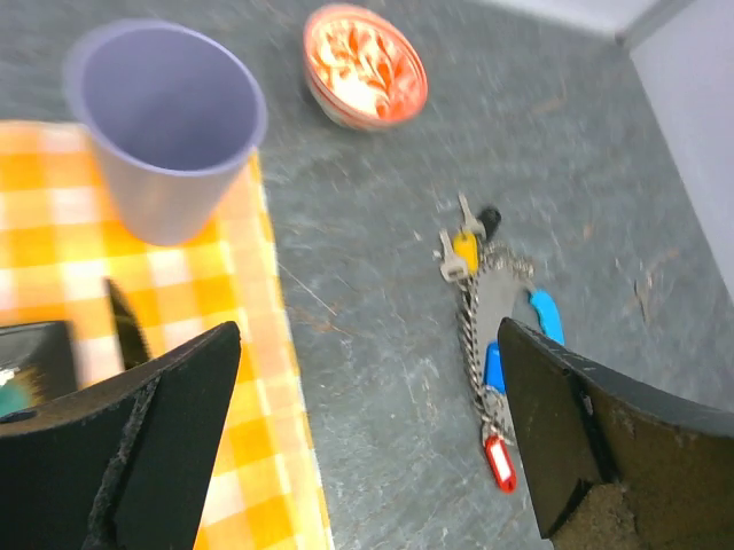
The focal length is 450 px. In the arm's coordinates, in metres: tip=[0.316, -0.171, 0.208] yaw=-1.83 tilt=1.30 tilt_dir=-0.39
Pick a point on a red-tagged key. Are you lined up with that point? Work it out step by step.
Red-tagged key: at (496, 449)
Spot straight below the gripper: (251, 399)
Gap right in the image ≈ 0.208 m
Gap up in the image ≈ -0.030 m
Image right, in the arm's axes = (cos(yaw), sin(yaw)) = (cos(-1.83), sin(-1.83)) = (-0.256, -0.967)
Image up, in the arm's axes = (-sin(yaw), cos(yaw)) = (0.967, -0.256)
Move = gap right · image right + gap up · image up = 0.208 · (-0.256, -0.967) + (-0.030) · (0.967, -0.256) = (-0.082, -0.193) m
New position = tip + move = (0.316, -0.171) + (-0.082, -0.193) = (0.234, -0.364) m
Length of the move = √((-0.082)² + (-0.193)²) = 0.210 m
Lined up (within 0.02 m)? 0.210 ≥ 0.02, so no
